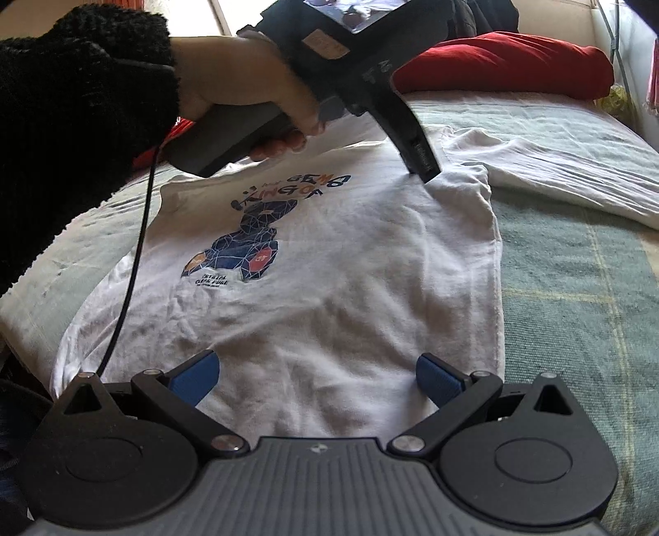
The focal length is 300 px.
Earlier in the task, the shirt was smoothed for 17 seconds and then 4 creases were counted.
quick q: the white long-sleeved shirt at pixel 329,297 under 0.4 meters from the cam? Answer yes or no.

yes

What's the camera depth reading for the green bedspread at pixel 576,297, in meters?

roughly 0.148 meters

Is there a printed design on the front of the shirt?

Yes, there is.

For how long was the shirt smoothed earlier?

17 seconds

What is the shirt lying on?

The shirt is lying on top of a green bedspread.

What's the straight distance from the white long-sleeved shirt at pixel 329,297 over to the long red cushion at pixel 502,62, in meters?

roughly 0.778 meters

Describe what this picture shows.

A hand in a dark fuzzy sleeve holds a black handheld device over a white printed shirt laid out on a bed, with a gripper's two jaws in the foreground.

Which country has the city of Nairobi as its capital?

Kenya

